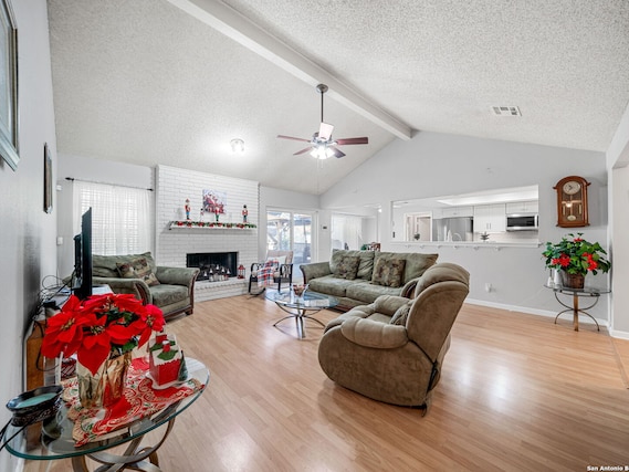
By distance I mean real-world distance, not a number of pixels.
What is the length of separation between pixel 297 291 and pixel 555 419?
2.64 metres

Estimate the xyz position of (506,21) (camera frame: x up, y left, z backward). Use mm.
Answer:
(1363, -1227, -1755)

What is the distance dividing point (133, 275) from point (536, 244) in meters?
5.86

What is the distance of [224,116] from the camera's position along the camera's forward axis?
4320 mm

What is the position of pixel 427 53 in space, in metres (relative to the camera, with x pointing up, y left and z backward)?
(1.52, -0.95, -2.34)

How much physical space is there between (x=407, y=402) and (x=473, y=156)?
4.33m

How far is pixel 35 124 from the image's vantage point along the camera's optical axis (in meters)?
1.96

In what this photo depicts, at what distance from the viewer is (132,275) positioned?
4.06 metres

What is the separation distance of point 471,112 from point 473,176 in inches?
63.5

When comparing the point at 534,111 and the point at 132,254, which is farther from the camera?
the point at 132,254

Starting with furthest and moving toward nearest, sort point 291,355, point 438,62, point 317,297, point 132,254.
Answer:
point 132,254, point 317,297, point 291,355, point 438,62

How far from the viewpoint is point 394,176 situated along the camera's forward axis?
5959 mm

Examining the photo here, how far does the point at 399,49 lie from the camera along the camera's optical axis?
2.39 meters

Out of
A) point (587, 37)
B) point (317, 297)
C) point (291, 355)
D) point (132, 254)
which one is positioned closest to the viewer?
point (587, 37)

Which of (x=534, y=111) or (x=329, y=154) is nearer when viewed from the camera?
(x=534, y=111)

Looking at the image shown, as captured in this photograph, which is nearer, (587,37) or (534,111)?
(587,37)

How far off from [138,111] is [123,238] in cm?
203

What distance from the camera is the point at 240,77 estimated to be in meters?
3.68

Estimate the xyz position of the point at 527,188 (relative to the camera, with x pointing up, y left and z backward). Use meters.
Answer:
(0.76, -3.41, -4.38)

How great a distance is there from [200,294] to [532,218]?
6894 mm

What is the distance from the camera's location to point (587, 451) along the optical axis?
1535mm

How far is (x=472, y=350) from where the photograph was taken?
2.90 metres

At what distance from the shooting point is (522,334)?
132 inches
